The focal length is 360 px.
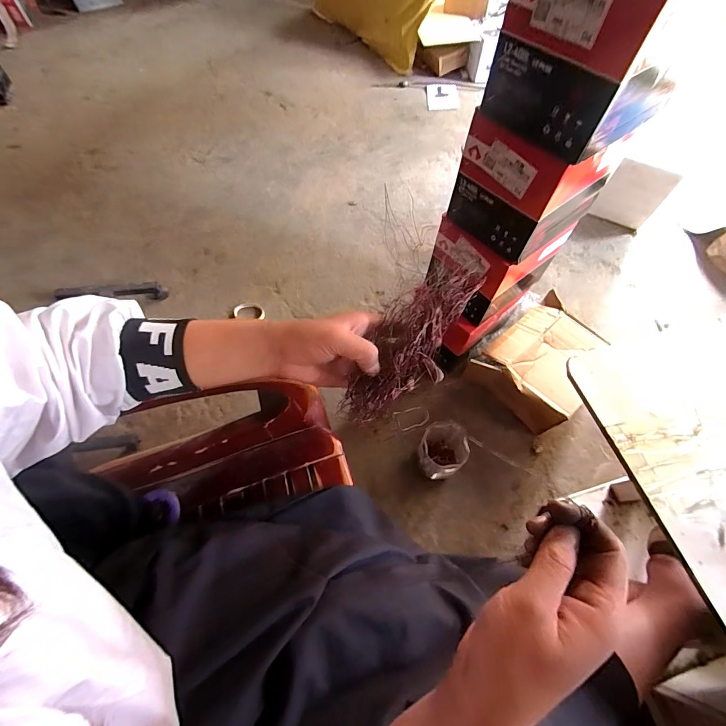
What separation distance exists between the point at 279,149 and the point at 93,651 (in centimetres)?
167.5

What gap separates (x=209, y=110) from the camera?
5.588 feet

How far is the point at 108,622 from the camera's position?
0.873 feet

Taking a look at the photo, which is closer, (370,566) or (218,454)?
(370,566)

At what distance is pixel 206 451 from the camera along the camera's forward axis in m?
0.56

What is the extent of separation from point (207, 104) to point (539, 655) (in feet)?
7.38

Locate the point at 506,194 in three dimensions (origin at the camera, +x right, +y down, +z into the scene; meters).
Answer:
(0.246, -0.287, 0.613)

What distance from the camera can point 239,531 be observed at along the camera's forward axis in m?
0.51

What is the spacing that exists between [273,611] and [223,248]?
1.17 metres

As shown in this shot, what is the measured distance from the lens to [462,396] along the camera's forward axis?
3.239ft

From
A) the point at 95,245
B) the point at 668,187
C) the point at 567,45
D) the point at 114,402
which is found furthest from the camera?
the point at 95,245

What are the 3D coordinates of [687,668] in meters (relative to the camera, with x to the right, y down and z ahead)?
(0.592, 0.558, 0.655)

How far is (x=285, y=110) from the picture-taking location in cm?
165.8

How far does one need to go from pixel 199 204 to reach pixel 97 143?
636 mm

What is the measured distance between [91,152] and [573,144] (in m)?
1.86

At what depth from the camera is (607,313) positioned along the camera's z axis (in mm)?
1104

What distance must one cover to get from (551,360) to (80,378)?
2.974ft

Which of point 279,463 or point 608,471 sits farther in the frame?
point 608,471

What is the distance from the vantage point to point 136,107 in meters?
1.65

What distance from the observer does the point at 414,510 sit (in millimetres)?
843

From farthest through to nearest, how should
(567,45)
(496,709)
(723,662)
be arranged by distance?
1. (723,662)
2. (567,45)
3. (496,709)

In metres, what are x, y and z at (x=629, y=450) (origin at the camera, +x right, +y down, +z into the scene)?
(0.353, 0.115, 0.475)

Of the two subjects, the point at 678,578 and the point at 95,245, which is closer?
the point at 678,578
